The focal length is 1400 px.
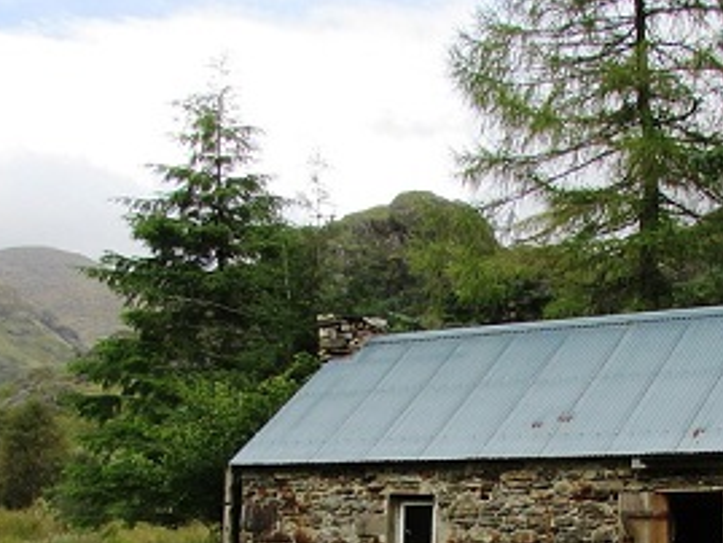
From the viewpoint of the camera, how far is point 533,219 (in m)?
26.3

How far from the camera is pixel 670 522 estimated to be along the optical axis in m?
17.3

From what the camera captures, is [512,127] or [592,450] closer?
[592,450]

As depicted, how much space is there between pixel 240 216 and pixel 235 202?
316 millimetres

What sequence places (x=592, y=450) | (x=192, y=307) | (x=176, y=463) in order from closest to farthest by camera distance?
1. (x=592, y=450)
2. (x=176, y=463)
3. (x=192, y=307)

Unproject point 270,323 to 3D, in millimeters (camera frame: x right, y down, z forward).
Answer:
(-1852, 1083, 28872)

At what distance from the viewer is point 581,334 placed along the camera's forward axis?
2115 centimetres

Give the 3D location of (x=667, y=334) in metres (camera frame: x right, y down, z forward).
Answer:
(4.40, 0.91, 19.94)

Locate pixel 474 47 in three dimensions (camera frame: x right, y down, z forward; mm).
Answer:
(2132, -4192, 26430)

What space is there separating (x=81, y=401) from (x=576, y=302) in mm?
10527

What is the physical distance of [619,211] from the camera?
25.5 m

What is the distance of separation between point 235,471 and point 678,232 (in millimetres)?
9069

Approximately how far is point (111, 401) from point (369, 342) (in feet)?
25.2

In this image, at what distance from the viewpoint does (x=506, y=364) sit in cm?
2120

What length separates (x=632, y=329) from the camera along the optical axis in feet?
67.6

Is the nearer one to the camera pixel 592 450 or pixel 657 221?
pixel 592 450

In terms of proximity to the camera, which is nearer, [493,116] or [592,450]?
[592,450]

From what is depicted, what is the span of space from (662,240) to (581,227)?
1.62 m

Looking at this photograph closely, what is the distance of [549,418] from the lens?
1903 centimetres

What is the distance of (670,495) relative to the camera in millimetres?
17857

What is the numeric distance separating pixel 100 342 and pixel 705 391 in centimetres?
1421

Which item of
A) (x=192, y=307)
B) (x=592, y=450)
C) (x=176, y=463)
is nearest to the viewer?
(x=592, y=450)

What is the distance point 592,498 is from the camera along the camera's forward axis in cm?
1775
